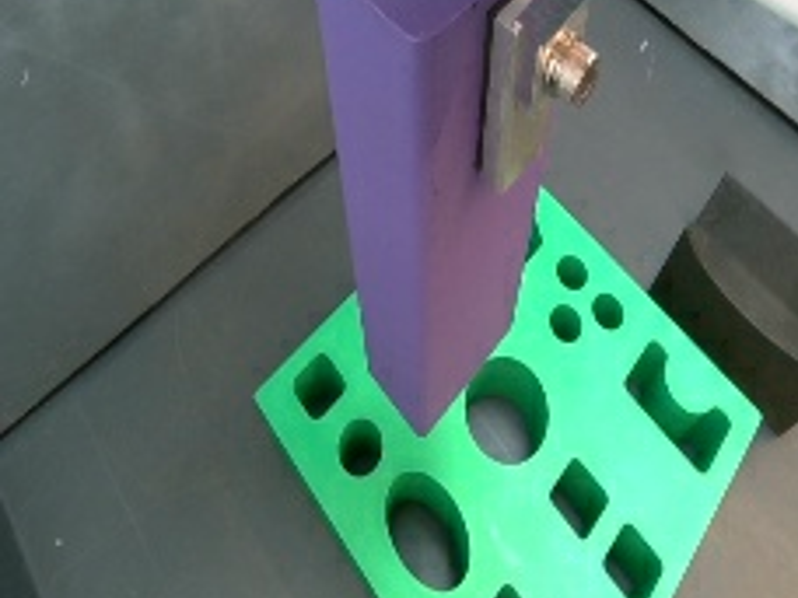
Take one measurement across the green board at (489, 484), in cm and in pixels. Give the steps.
Real span ≈ 22.8 cm
Opposite edges: (375, 592), (665, 318)
Apparent span = √((665 − 375)² + (592 − 318)²) = 399 px
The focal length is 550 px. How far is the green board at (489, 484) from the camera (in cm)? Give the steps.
Distance from the camera = focal length × real span ÷ apparent span = 550 × 22.8 ÷ 399 = 31.4 cm
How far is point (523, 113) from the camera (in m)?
0.14
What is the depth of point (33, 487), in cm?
34.7
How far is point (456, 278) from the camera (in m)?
0.18
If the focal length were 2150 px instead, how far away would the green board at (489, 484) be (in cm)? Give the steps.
Distance from the camera = focal length × real span ÷ apparent span = 2150 × 22.8 ÷ 399 = 122.9 cm
